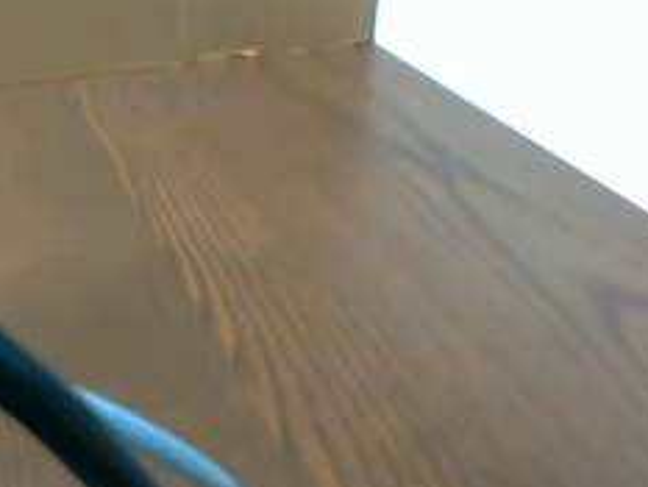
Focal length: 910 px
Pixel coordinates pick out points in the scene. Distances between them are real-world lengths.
> how far is it the spot at x=332, y=332 to the spot at x=582, y=482
My estimate is 6.5 inches.
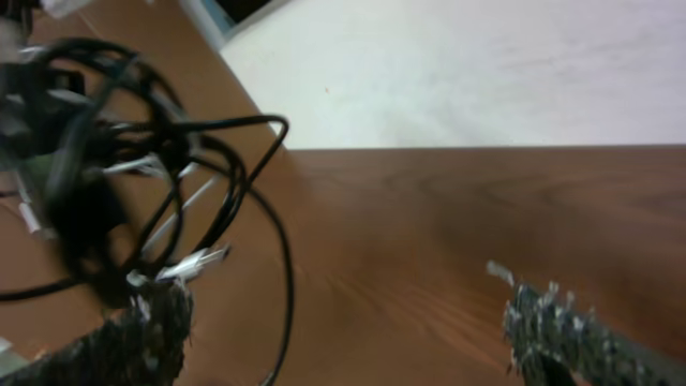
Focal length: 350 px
> how far is it the spot at x=614, y=122 to the spot at x=562, y=205
My estimate is 5.2 inches.
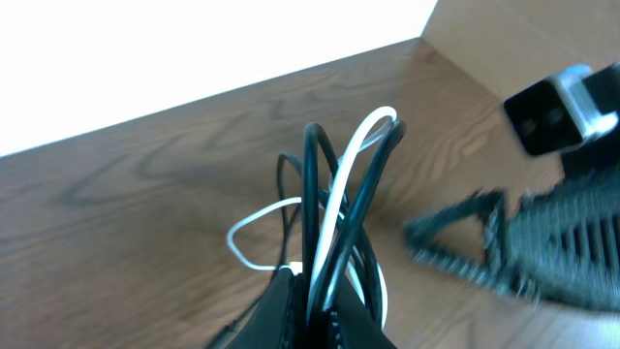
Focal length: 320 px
> how far is it the spot at x=14, y=225 to the spot at x=137, y=149
My estimate is 6.5 inches.
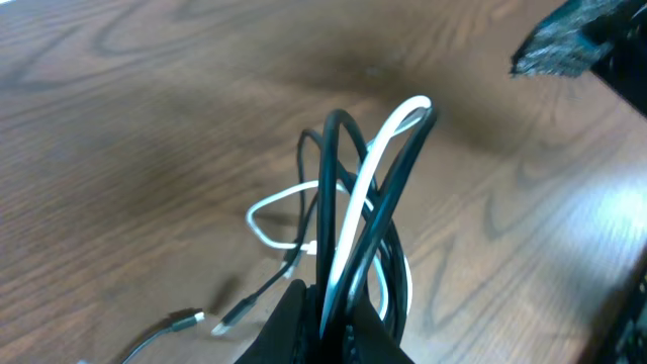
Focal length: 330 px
> how far is it the spot at x=290, y=239 to the spot at x=528, y=150
My estimate is 14.0 inches.
